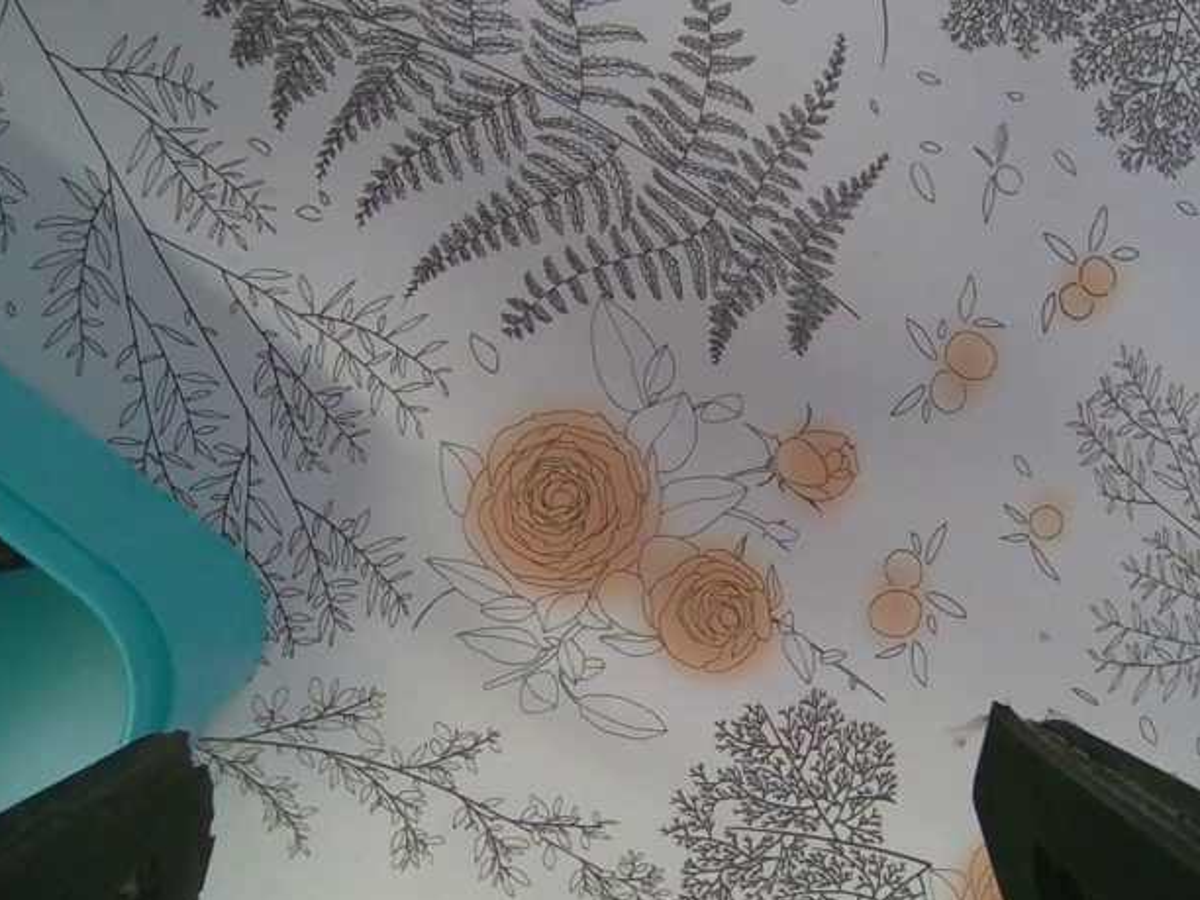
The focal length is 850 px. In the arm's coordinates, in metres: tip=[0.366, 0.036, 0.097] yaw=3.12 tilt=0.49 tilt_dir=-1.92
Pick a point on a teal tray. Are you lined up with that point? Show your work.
Teal tray: pixel (55, 510)
Going straight down, the gripper lands at: (547, 644)
Gap right in the picture ≈ -0.077 m
Gap up in the picture ≈ 0.029 m
Picture right, in the arm's axes = (cos(yaw), sin(yaw)) = (cos(3.12), sin(3.12)) = (-1.000, 0.022)
Picture up, in the arm's axes = (-sin(yaw), cos(yaw)) = (-0.022, -1.000)
Move = gap right × picture right + gap up × picture up = -0.077 × (-1.000, 0.022) + 0.029 × (-0.022, -1.000) = (0.076, -0.031) m
Goal = tip + move = (0.366, 0.036) + (0.076, -0.031) = (0.442, 0.005) m
Length of the move = √(0.076² + (-0.031)²) = 0.082 m
Lined up (within 0.02 m)? 0.082 ≥ 0.02, so no
